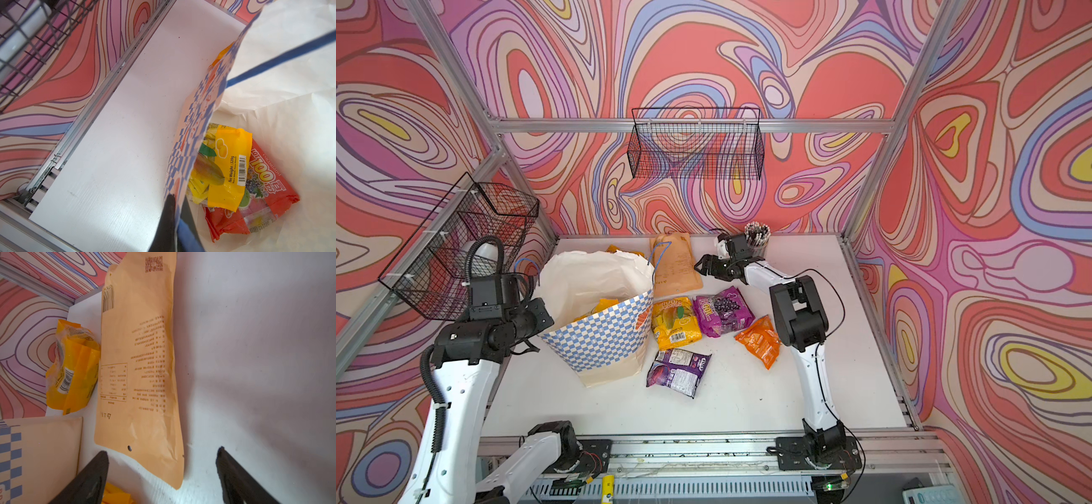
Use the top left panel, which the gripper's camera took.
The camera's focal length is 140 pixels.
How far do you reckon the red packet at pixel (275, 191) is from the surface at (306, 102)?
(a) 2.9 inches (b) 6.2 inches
b

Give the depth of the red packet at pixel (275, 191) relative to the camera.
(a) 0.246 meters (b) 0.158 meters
a

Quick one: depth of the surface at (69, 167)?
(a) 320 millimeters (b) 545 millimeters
a

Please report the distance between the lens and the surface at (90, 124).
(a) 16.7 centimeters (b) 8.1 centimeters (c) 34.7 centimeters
c

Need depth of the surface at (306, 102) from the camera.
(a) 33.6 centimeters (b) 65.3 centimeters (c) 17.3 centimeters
c

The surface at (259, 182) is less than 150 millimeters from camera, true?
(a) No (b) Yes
a

